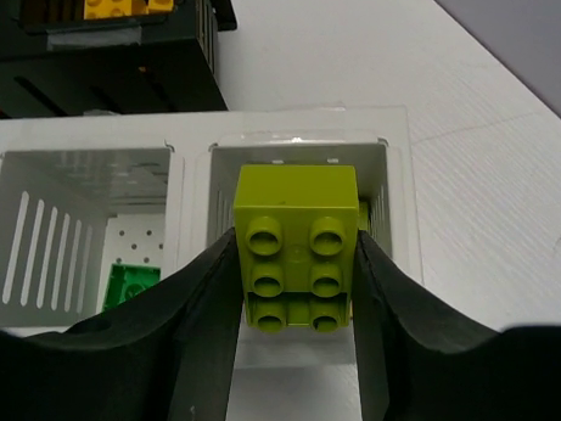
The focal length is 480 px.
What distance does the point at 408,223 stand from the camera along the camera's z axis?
18.8 cm

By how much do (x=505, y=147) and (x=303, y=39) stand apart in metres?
0.173

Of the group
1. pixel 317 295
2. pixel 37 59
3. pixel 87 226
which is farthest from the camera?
pixel 87 226

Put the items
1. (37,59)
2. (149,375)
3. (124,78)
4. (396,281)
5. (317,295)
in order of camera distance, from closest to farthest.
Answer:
(149,375) → (396,281) → (317,295) → (37,59) → (124,78)

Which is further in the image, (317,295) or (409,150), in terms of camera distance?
(409,150)

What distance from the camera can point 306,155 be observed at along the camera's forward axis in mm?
210

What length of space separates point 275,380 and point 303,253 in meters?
0.193

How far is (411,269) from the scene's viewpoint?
183 millimetres

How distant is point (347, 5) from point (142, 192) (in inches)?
8.86

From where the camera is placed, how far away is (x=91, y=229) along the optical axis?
29.3 centimetres

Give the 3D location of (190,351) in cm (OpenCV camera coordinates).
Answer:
(-1.5, 2.4, 8.6)

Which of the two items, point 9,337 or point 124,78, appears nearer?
point 9,337

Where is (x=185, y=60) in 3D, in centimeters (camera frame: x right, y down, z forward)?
(-4.7, -7.5, 23.7)

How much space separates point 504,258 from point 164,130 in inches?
9.11

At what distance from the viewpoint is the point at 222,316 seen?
0.363ft

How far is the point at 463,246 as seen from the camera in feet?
1.024

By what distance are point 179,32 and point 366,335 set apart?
17.6 cm

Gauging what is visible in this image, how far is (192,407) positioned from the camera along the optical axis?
8.8 cm

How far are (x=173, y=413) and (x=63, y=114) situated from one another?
248mm

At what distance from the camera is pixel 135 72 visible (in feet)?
0.805

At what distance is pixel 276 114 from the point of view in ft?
0.682

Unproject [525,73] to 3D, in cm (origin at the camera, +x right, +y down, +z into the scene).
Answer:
(18.1, -10.1, 33.3)

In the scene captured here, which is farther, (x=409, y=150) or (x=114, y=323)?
(x=409, y=150)
